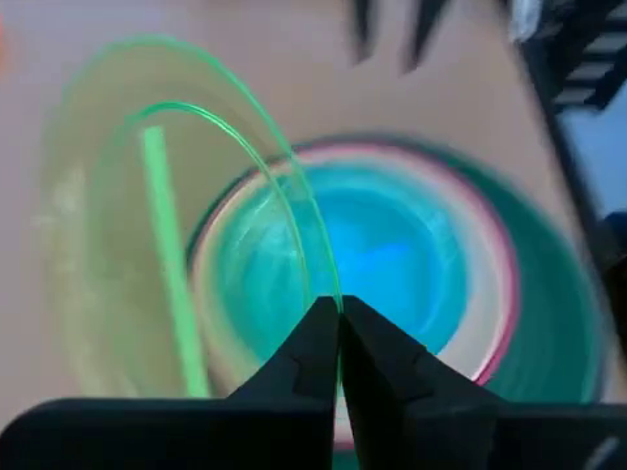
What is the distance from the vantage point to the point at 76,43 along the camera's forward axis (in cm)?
46.3

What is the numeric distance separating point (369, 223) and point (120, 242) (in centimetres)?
19.3

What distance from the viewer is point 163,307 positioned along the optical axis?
0.299 meters

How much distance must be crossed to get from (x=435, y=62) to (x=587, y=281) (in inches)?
10.96

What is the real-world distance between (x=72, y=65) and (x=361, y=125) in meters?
0.319

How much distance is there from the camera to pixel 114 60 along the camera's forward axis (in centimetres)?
44.7

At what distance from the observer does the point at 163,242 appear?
0.327 m

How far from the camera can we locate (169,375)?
0.274 meters

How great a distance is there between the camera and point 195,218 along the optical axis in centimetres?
33.9

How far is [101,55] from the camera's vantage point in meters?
0.451

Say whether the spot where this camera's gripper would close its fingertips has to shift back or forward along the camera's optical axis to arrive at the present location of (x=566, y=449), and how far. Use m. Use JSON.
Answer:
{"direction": "back", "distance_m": 0.073}

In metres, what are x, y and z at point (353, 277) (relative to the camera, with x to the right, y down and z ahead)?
(0.026, 0.028, 0.278)

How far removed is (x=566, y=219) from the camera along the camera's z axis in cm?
33.9

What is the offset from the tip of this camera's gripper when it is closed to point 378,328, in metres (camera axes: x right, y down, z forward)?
(0.008, -0.001, -0.024)

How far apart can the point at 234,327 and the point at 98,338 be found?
108 millimetres

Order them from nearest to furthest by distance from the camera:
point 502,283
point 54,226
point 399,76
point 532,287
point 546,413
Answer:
point 546,413, point 502,283, point 532,287, point 54,226, point 399,76

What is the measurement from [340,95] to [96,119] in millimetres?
238

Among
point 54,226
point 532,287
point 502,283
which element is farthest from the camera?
point 54,226

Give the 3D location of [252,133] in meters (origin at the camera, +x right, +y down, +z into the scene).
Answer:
(-0.057, -0.093, 0.389)

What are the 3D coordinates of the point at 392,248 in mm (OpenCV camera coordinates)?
(52, 9, 283)

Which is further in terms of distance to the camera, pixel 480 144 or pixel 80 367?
pixel 480 144

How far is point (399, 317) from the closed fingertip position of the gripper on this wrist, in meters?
0.160

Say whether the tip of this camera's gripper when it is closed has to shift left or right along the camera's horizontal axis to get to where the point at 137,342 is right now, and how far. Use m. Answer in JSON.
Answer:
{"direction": "left", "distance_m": 0.127}

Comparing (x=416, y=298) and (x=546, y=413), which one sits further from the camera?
(x=416, y=298)

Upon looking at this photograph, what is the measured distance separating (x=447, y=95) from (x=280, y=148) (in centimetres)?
17.4

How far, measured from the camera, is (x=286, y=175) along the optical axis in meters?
0.306

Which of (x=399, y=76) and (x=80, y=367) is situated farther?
(x=399, y=76)
